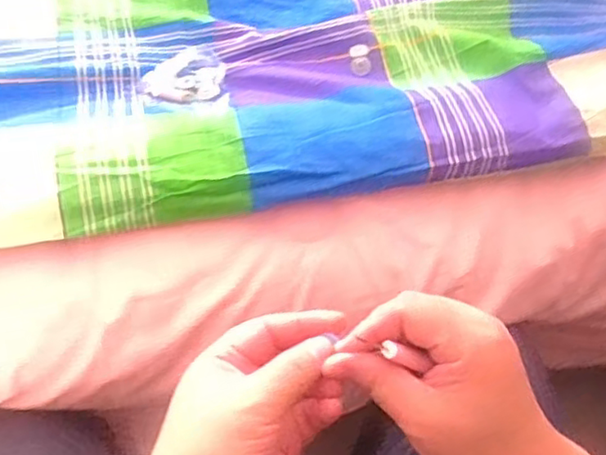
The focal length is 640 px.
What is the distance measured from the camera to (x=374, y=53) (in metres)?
0.652

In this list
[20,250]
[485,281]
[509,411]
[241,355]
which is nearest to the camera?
[509,411]

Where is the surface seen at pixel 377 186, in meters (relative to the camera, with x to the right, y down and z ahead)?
(0.066, -0.037, 0.568)

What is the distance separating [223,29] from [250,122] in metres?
0.140

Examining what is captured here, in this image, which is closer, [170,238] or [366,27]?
[170,238]

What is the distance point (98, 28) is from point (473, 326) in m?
0.512

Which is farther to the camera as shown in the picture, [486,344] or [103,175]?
[103,175]

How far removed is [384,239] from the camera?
58.2cm

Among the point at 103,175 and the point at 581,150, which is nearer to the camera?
the point at 103,175

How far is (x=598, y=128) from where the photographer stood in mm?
608

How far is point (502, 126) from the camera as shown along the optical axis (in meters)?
0.601

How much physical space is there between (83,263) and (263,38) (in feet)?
0.943

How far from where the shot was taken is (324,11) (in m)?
0.715

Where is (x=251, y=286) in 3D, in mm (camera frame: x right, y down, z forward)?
(-46, 52, 568)

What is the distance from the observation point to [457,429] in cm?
31.0

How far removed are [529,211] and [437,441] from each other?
13.84 inches

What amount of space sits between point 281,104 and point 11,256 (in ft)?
0.881

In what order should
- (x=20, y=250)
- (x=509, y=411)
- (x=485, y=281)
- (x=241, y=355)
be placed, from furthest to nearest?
(x=485, y=281), (x=20, y=250), (x=241, y=355), (x=509, y=411)

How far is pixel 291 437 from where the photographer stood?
349 mm

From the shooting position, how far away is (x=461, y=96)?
0.616m

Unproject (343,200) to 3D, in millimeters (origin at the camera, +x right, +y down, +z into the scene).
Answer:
(38, -25, 590)

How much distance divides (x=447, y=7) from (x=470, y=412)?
0.488 meters

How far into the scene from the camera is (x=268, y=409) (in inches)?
12.21
